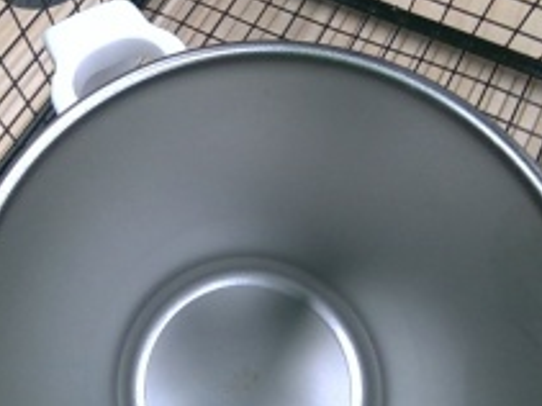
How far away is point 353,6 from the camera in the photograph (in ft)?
0.77

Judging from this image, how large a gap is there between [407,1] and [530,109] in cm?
6.5

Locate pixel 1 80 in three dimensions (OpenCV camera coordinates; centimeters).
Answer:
(-11.1, -5.0, 21.9)

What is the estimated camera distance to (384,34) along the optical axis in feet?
0.76

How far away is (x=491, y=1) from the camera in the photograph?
0.744ft

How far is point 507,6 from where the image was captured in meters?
0.24

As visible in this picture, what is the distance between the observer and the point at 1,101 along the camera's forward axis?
0.20 m

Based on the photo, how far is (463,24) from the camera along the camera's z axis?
0.23 meters

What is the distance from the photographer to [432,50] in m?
0.23

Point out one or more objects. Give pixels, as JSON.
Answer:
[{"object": "empty cup", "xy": [276, 304]}]

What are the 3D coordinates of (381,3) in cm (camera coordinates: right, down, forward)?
(4.3, -7.9, 23.2)

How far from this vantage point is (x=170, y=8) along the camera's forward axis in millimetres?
234
